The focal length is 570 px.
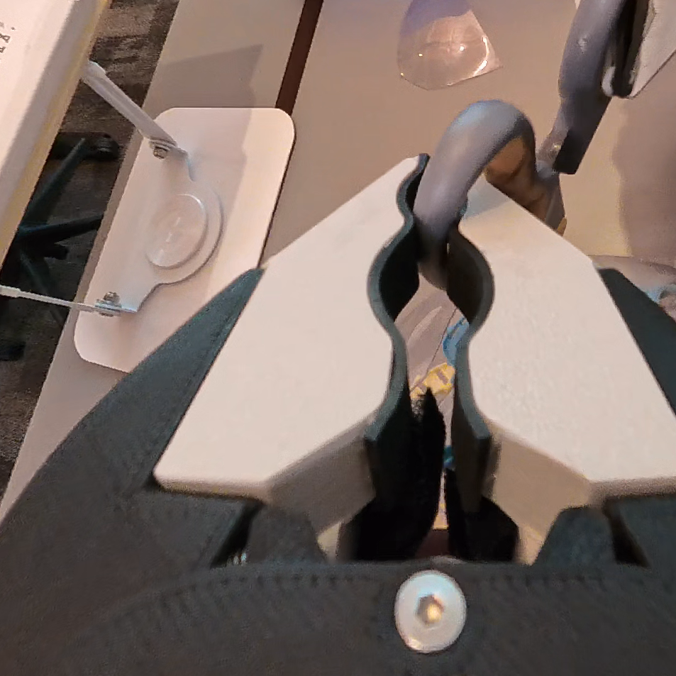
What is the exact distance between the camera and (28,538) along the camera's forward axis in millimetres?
71

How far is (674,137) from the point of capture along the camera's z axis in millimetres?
295

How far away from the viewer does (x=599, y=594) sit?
5.3cm

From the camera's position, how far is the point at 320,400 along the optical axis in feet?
0.254

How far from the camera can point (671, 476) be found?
6.3 cm

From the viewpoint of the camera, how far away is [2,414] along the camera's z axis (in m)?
1.848

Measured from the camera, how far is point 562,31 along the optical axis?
0.337m

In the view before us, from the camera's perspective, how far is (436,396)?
0.349 m

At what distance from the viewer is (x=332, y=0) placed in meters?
0.447

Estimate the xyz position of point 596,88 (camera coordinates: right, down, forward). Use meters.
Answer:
(0.066, -0.063, 0.125)
